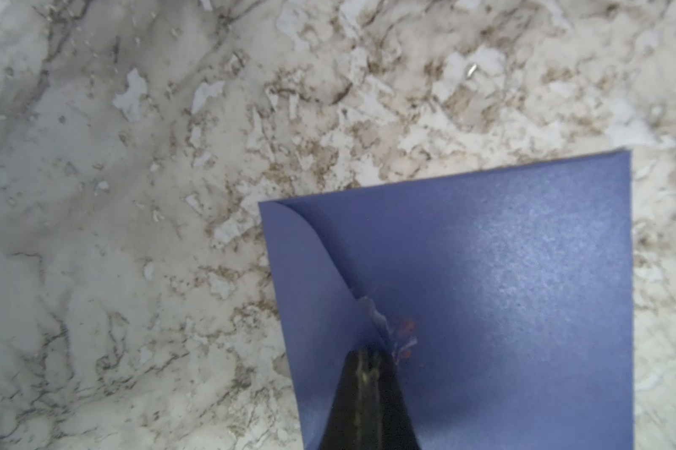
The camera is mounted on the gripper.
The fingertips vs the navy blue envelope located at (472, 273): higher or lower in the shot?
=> lower
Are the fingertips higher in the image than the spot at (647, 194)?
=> no
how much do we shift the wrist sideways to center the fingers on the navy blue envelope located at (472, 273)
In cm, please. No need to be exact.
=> 3 cm to the right
